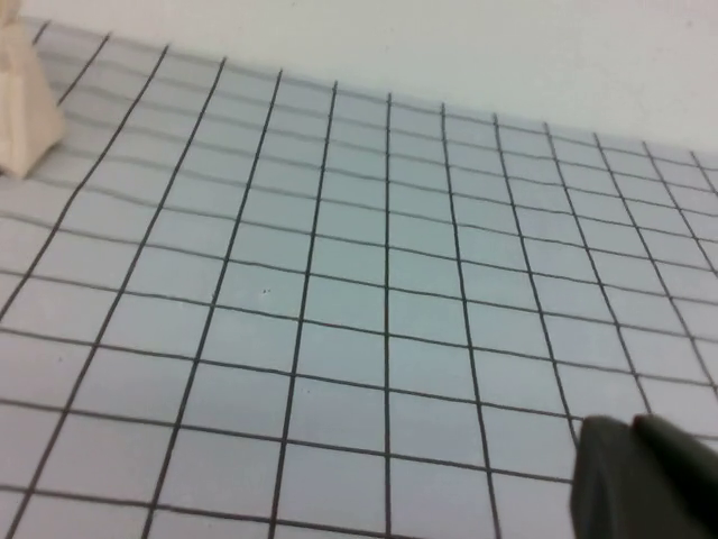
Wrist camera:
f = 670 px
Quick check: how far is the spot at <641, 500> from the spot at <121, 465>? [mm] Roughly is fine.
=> 263
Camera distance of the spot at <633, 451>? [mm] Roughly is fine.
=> 99
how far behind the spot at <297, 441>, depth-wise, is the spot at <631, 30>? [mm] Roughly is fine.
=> 269
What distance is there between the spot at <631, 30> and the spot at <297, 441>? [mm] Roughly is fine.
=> 488
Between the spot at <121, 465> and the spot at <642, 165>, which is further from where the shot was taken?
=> spot at <642, 165>
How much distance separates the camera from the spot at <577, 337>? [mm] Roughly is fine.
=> 447
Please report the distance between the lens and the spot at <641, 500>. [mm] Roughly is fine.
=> 87
